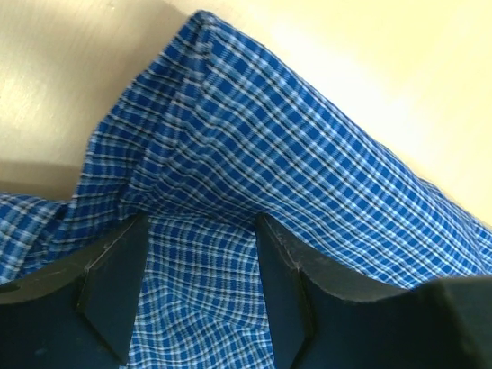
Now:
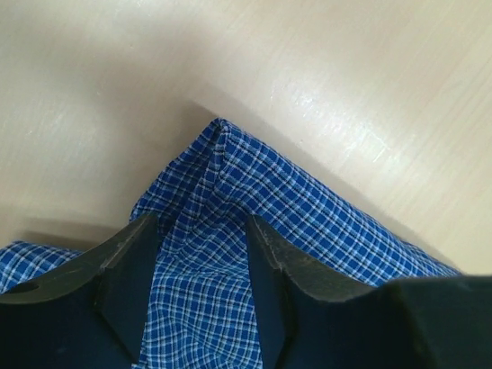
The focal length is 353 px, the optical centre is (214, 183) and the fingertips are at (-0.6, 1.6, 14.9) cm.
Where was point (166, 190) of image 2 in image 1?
[133, 113]
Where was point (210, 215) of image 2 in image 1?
[190, 143]
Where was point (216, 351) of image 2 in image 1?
[202, 308]
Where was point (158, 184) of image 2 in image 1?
[123, 104]
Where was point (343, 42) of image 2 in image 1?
out of view
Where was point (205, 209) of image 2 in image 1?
[184, 135]
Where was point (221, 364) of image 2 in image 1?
[209, 324]
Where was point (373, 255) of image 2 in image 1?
[387, 194]
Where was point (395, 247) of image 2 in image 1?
[412, 184]
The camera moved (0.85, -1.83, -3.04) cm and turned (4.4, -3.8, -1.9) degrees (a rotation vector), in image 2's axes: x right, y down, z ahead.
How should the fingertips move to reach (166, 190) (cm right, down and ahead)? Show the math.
Match in image 1: (133, 113)
Lens distortion: small
With the camera's turn undone = (133, 113) rotated by (-4.4, 3.8, 1.9) degrees = (160, 139)
Shift in y = 139 − 190 = -51 px
Pixels from centre = 139 − 183 = -44 px
Depth = (focal length × move down − pixels from centre × move ahead) / shift = (353 × (-1.83) − (-44) × (-3.04)) / (-51) = (-645.99 − 133.76) / (-51) = -779.75 / (-51) = 15.3 cm
Right of the camera = (x − centre x) × depth / focal length = (166 − 214) × 15.3 / 353 = -2.1 cm
Down from the camera = (y − centre y) × depth / focal length = (190 − 183) × 15.3 / 353 = 0.3 cm
Offset = (right, down, depth) − fingertips = (-2.1, 0.3, 15.3) − (-0.6, 1.6, 14.9) = (-1.5, -1.3, 0.4) cm
Would closing now pinch that exact spot? maybe
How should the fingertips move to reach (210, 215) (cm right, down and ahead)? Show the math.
Match in image 1: (190, 143)
Lens distortion: small
With the camera's turn undone = (190, 143) rotated by (-4.4, 3.8, 1.9) degrees = (214, 170)
Shift in y = 170 − 215 = -45 px
Pixels from centre = 170 − 183 = -13 px
Depth = (focal length × move down − pixels from centre × move ahead) / shift = (353 × (-1.83) − (-13) × (-3.04)) / (-45) = (-645.99 − 39.52) / (-45) = -685.51 / (-45) = 15.2 cm
Right of the camera = (x − centre x) × depth / focal length = (210 − 214) × 15.2 / 353 = -0.2 cm
Down from the camera = (y − centre y) × depth / focal length = (215 − 183) × 15.2 / 353 = 1.4 cm
Offset = (right, down, depth) − fingertips = (-0.2, 1.4, 15.2) − (-0.6, 1.6, 14.9) = (0.4, -0.2, 0.3) cm
Would closing now pinch that exact spot? yes
